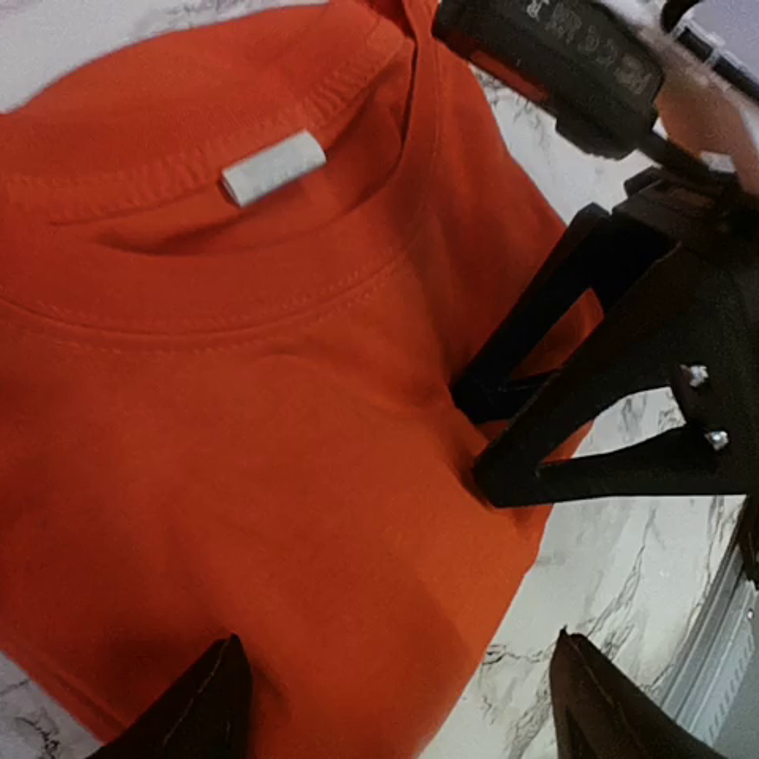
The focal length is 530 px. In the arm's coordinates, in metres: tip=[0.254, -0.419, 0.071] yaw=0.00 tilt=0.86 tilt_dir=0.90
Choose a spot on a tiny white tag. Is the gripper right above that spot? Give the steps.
Tiny white tag: at (285, 162)
Where the gripper would land: (321, 633)
Error right in the picture ≈ -0.010 m
Error up in the picture ≈ 0.129 m
Picture right, in the arm's axes = (cos(yaw), sin(yaw)) = (cos(0.00), sin(0.00)) = (1.000, 0.000)
Picture up, in the arm's axes = (-sin(yaw), cos(yaw)) = (0.000, 1.000)
Move = error right × picture right + error up × picture up = -0.010 × (1.000, 0.000) + 0.129 × (0.000, 1.000) = (-0.010, 0.129) m
New position = tip + move = (0.254, -0.419) + (-0.010, 0.129) = (0.244, -0.290) m
Length of the move = √((-0.010)² + 0.129²) = 0.129 m
Lined up (within 0.02 m)? 0.129 ≥ 0.02, so no
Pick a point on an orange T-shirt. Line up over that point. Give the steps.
Orange T-shirt: at (173, 426)
Where the gripper would land: (321, 633)
Error right in the picture ≈ -0.034 m
Error up in the picture ≈ 0.050 m
Picture right, in the arm's axes = (cos(yaw), sin(yaw)) = (cos(0.00), sin(0.00)) = (1.000, 0.000)
Picture up, in the arm's axes = (-sin(yaw), cos(yaw)) = (0.000, 1.000)
Move = error right × picture right + error up × picture up = -0.034 × (1.000, 0.000) + 0.050 × (0.000, 1.000) = (-0.034, 0.050) m
New position = tip + move = (0.254, -0.419) + (-0.034, 0.050) = (0.220, -0.369) m
Length of the move = √((-0.034)² + 0.050²) = 0.060 m
Lined up to begin with (within 0.02 m)? 0.060 ≥ 0.02, so no
